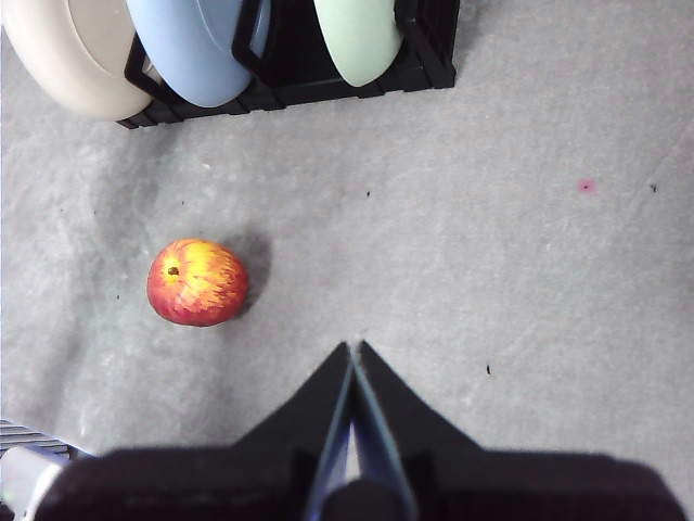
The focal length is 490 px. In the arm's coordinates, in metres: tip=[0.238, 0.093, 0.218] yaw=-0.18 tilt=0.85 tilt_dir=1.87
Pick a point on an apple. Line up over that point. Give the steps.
Apple: pixel (197, 282)
Where the gripper would land: (506, 405)
Offset right in the picture: about -0.214 m
Offset up in the picture: about 0.093 m
Picture right, in the arm's axes = (cos(yaw), sin(yaw)) = (cos(-0.18), sin(-0.18)) = (0.984, -0.179)
Picture up, in the arm's axes = (-sin(yaw), cos(yaw)) = (0.179, 0.984)
Move = offset right * picture right + offset up * picture up = -0.214 * (0.984, -0.179) + 0.093 * (0.179, 0.984) = (-0.194, 0.130) m
Target = tip + move = (0.238, 0.093) + (-0.194, 0.130) = (0.044, 0.223) m
Distance to move = sqrt((-0.194)^2 + 0.130^2) = 0.234 m
Lined up to begin with (within 0.02 m)? 0.234 >= 0.02, so no
